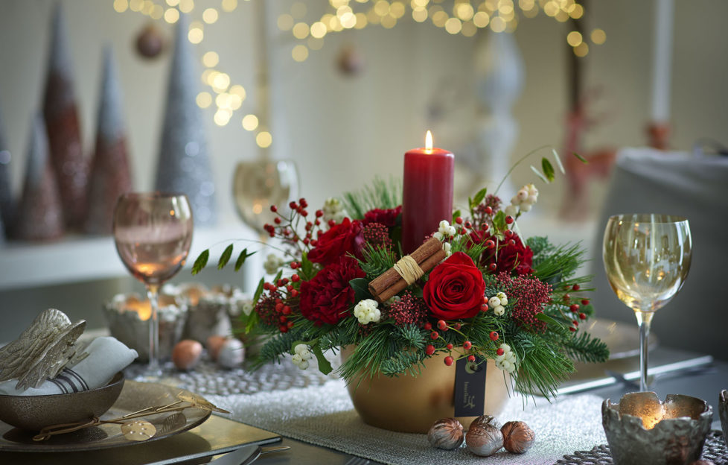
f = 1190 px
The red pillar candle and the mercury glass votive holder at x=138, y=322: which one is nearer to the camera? the red pillar candle
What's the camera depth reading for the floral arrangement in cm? approximately 116 centimetres
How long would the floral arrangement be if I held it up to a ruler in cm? approximately 41 centimetres
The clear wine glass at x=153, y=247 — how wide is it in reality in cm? approximately 9 centimetres
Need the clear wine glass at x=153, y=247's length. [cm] approximately 22 centimetres
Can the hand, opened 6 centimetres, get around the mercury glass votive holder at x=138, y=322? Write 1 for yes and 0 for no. 0
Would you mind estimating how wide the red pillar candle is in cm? approximately 5 centimetres
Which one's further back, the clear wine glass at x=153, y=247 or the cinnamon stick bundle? the clear wine glass
